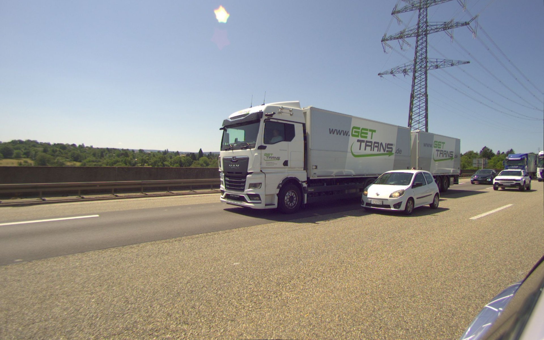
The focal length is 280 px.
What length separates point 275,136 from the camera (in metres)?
9.62

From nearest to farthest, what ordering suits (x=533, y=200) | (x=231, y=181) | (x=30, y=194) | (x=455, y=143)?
(x=231, y=181), (x=30, y=194), (x=533, y=200), (x=455, y=143)

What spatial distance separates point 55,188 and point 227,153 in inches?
309

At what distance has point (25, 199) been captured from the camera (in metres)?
11.5

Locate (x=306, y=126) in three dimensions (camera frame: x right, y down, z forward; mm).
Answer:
(1389, -1383, 10126)

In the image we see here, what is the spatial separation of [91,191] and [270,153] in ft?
32.7

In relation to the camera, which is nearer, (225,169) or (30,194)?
(225,169)

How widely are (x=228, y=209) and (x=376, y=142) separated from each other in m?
7.33

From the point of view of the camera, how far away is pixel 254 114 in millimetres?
9122

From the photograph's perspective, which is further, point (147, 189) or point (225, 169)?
point (147, 189)

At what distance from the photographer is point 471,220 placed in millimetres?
8154

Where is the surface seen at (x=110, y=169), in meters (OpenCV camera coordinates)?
(-7.95, 0.11, 14.11)

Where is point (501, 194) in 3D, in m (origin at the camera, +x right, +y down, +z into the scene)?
(13.40, 1.55, 16.14)

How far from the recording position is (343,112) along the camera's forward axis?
11.2m

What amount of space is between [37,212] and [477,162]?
70215 mm

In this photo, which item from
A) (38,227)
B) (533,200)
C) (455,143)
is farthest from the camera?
(455,143)

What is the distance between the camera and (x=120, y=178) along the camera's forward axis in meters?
14.4

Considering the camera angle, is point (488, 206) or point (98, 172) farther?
point (98, 172)

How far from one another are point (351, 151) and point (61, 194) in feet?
42.8

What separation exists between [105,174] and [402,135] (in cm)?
1518

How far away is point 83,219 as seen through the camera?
8.00 metres

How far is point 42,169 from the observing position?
1241 centimetres

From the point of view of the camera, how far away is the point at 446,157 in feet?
60.0
